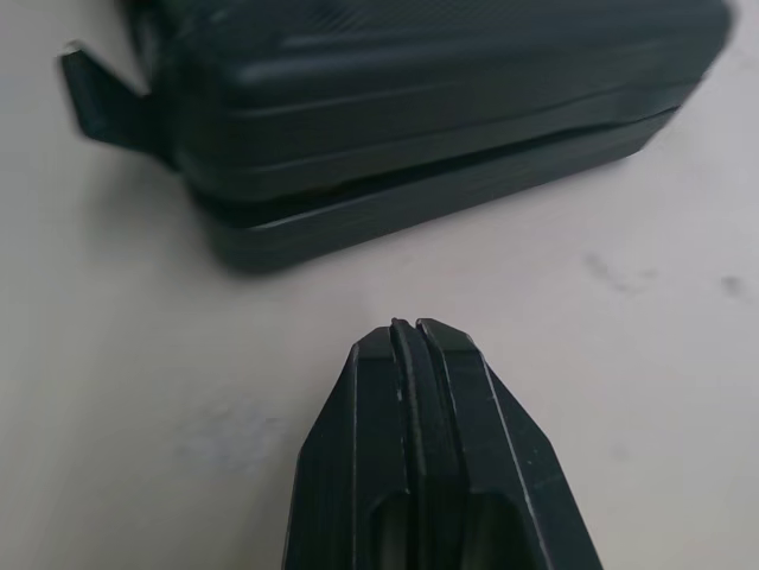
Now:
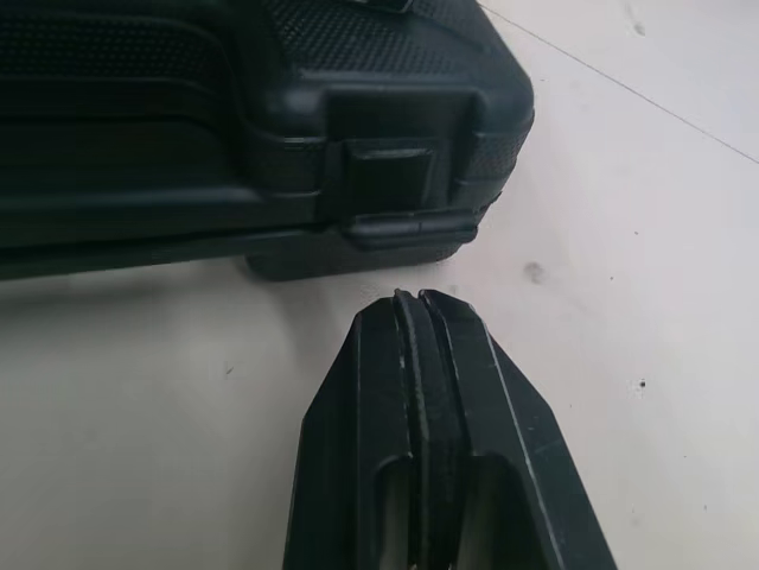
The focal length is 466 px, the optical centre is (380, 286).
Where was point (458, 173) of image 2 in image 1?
moved
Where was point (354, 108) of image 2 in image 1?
moved
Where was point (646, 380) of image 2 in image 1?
out of view
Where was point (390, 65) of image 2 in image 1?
moved
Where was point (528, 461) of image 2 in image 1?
on the gripper
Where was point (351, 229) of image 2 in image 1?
moved
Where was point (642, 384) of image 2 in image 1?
out of view
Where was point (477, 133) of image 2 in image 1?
moved
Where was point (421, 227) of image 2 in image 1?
moved
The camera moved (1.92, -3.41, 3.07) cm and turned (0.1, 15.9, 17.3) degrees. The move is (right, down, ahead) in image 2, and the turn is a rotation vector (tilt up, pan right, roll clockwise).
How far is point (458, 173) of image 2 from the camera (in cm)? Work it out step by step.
Same point in image 1: it moved, so can't triangulate
Depth by eye ≈ 10.5 cm
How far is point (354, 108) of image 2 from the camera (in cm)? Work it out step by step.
Same point in image 1: it moved, so can't triangulate
Depth by eye ≈ 8.7 cm
